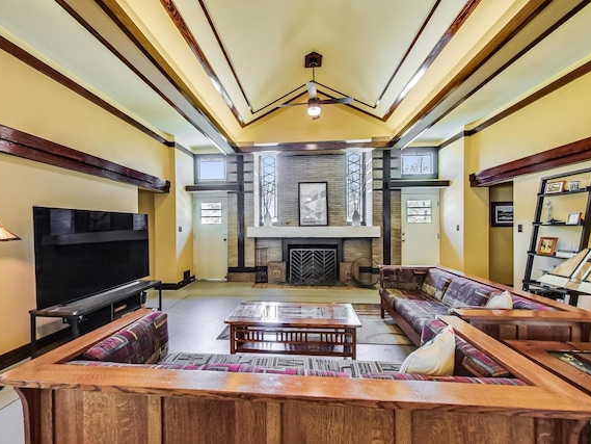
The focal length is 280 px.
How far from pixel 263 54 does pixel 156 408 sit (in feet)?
13.7

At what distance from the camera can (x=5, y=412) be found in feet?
6.06

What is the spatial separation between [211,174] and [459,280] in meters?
5.17

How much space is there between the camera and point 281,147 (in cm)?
586

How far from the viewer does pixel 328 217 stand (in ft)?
20.3

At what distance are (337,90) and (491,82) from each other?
2.57m

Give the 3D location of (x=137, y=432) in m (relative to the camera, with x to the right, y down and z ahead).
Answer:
(-0.60, 0.79, 1.02)

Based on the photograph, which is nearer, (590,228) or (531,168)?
(590,228)

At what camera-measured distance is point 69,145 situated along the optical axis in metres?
3.07

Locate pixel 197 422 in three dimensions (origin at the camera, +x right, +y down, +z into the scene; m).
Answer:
(-0.36, 0.74, 1.01)

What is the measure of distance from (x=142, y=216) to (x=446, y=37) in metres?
4.54

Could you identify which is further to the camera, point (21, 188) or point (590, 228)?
point (590, 228)

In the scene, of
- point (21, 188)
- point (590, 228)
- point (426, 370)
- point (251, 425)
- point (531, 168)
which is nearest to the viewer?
point (251, 425)

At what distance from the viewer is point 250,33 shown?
11.2 ft

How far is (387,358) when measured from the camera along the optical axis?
8.95 ft

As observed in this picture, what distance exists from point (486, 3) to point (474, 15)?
0.57 ft

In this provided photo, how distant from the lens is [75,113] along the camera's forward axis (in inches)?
124

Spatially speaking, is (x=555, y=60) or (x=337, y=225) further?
(x=337, y=225)

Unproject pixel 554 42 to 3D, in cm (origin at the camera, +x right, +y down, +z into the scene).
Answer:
(254, -177, 285)

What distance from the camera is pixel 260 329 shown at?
264 cm

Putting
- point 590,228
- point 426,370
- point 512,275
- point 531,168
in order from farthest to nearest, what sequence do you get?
point 512,275 → point 531,168 → point 590,228 → point 426,370

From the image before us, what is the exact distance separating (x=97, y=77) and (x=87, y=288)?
244cm

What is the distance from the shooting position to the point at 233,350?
2.57 meters
